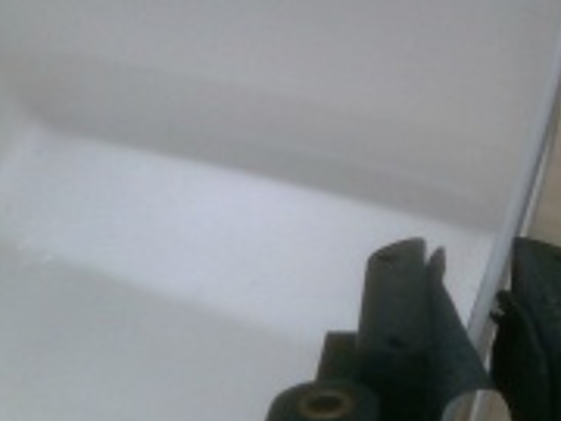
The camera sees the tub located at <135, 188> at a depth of 30.8 centimetres.
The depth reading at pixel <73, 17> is 29.7 centimetres.
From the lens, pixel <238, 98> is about 28.8 centimetres away.
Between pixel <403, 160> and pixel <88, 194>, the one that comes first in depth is pixel <403, 160>.
